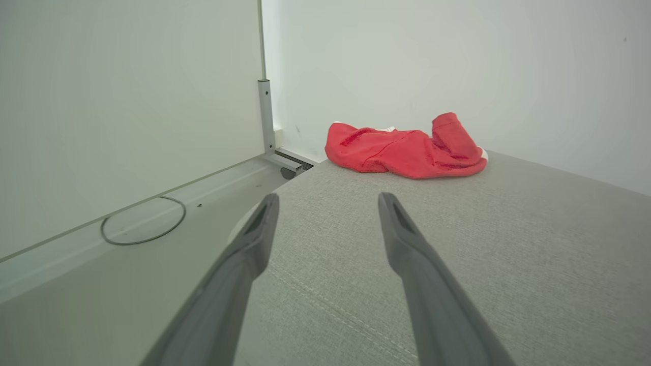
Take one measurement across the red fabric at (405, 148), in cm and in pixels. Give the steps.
Actual span ≈ 23.5 cm
Edges: (327, 155), (474, 143)
Span in the image = √((474 - 327)² + (155 - 143)²) = 147 px
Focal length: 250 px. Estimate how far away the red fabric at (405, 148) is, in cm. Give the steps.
Distance = focal length · actual span / span in the image = 250 · 23.5 / 147 = 40.0 cm
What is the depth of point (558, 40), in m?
0.500
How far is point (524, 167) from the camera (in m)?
0.412
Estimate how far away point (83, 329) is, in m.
0.471
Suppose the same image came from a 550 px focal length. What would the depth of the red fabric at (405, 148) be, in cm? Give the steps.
Distance = focal length · actual span / span in the image = 550 · 23.5 / 147 = 87.9 cm
